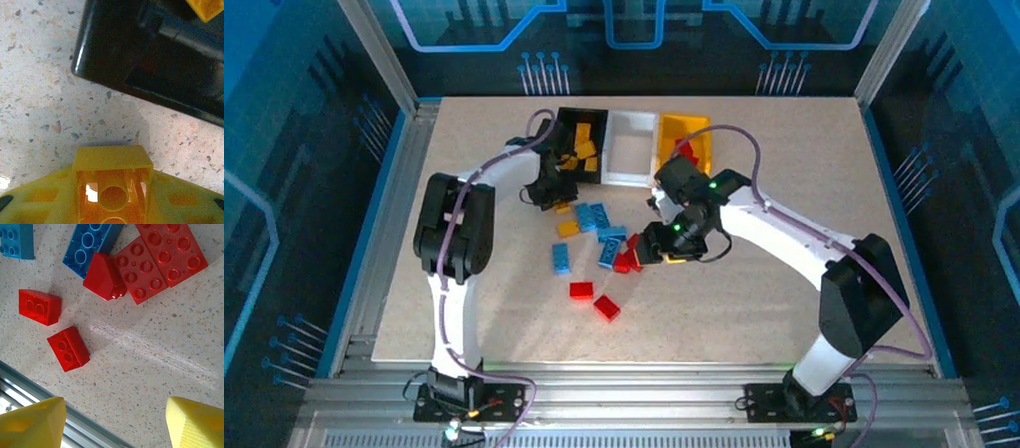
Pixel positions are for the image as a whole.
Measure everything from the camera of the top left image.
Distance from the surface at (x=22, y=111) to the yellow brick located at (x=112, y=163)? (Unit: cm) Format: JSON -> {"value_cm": 4.7}
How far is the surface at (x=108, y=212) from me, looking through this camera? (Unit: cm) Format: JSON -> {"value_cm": 8.5}
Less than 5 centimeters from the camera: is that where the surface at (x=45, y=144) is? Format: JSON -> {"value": false}
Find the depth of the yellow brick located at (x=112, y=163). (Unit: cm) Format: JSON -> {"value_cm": 7.5}
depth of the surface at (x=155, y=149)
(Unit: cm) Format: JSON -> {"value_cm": 9.8}
